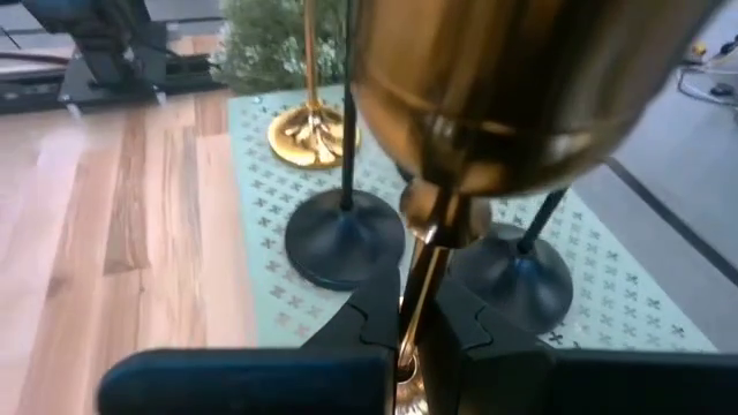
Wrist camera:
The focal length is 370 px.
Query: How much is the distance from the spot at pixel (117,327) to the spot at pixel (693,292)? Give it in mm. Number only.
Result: 1723
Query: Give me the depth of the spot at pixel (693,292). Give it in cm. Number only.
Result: 133.3
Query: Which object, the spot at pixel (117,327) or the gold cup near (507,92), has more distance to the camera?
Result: spot at pixel (117,327)
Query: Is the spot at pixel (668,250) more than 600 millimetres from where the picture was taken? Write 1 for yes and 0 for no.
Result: 1
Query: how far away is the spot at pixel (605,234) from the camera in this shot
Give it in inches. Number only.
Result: 9.0
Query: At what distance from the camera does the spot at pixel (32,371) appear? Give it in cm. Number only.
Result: 28.7
